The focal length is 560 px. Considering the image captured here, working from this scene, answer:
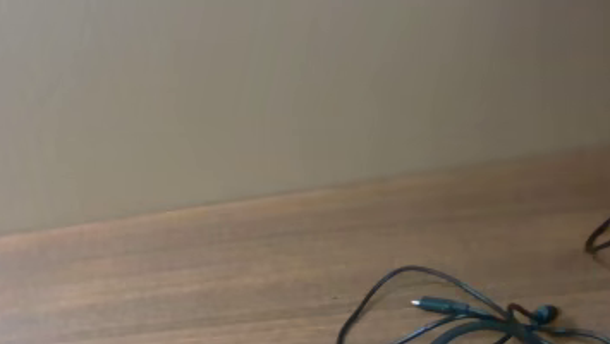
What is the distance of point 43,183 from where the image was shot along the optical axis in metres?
0.643

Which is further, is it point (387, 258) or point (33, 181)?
point (33, 181)

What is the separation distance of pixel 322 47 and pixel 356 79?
0.049 metres

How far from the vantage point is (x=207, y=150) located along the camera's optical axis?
24.48 inches

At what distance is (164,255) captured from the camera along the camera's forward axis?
549 mm

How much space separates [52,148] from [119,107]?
9.8cm

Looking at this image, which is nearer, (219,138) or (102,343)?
(102,343)

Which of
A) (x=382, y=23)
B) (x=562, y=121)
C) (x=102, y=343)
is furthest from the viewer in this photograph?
(x=562, y=121)

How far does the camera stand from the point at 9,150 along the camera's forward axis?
0.626 metres

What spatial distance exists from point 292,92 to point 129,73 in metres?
0.174

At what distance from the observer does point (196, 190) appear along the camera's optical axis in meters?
0.642

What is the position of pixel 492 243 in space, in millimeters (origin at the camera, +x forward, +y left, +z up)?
(475, -158, -61)

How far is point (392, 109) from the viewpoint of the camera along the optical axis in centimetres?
60.0

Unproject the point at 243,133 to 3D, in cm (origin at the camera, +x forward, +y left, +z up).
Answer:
(61.4, 6.8, 4.2)

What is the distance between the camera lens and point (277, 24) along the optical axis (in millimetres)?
566

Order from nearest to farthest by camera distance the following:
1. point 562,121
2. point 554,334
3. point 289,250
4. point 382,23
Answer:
point 554,334 < point 289,250 < point 382,23 < point 562,121

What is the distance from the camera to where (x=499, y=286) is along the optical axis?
41.9cm

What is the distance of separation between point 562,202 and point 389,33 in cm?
23.1

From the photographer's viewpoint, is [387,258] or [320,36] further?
[320,36]

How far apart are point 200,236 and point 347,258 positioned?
0.565 feet

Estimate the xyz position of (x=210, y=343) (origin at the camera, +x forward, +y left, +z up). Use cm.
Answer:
(41.0, 7.1, -12.9)

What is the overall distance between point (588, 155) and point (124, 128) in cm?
50.1

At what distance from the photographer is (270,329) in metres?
0.414
